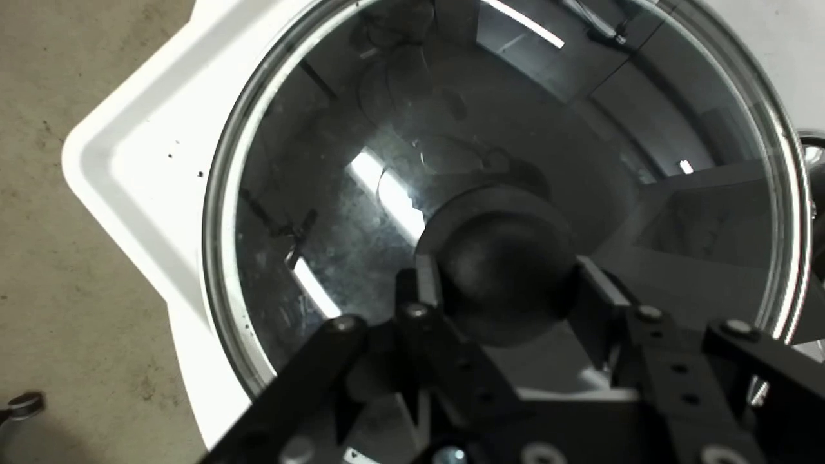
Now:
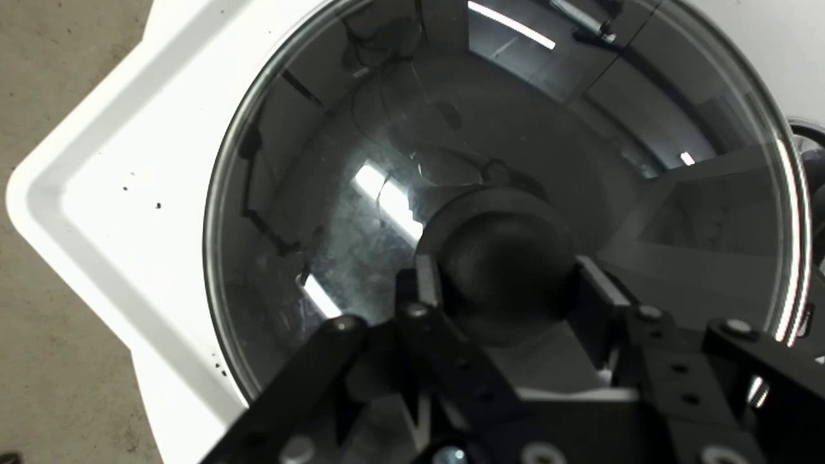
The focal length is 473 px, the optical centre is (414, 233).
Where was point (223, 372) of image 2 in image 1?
[251, 332]
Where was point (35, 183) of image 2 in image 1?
[88, 145]
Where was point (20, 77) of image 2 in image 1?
[54, 31]
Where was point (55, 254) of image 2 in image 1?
[104, 213]
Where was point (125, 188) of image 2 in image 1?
[170, 155]
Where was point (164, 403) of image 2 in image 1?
[196, 356]
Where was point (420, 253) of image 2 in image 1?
moved
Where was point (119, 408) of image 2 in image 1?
[137, 358]
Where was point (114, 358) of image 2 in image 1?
[134, 311]
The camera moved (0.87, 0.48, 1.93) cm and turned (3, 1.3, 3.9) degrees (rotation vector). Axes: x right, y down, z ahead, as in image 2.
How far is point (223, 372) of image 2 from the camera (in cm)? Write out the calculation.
Match in image 1: (251, 332)
Lens distortion: small
With the camera's turn undone = (251, 332) rotated by (-3, -1.3, -3.9) degrees = (245, 371)
Parallax in x = 245 − 223 = 22 px
Pixels from centre = 245 − 414 = -169 px
Depth = (focal length × move right − pixels from centre × move ahead) ÷ parallax = (473 × 0.87 − (-169) × 1.93) ÷ 22 = (411.51 − (-326.17)) ÷ 22 = 737.68 ÷ 22 = 33.5 cm
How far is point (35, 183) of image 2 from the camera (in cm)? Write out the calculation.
Match in image 1: (88, 145)
Lens distortion: small
With the camera's turn undone = (88, 145) rotated by (-3, -1.3, -3.9) degrees = (70, 192)
Parallax in x = 70 − 35 = 35 px
Pixels from centre = 70 − 414 = -344 px
Depth = (focal length × move right − pixels from centre × move ahead) ÷ parallax = (473 × 0.87 − (-344) × 1.93) ÷ 35 = (411.51 − (-663.92)) ÷ 35 = 1075.43 ÷ 35 = 30.7 cm
